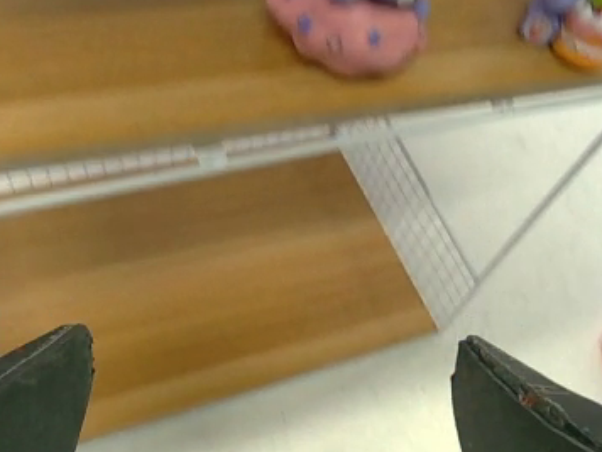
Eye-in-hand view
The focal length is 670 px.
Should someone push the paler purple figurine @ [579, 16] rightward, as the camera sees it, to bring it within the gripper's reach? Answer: no
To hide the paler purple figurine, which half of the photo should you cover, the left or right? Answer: right
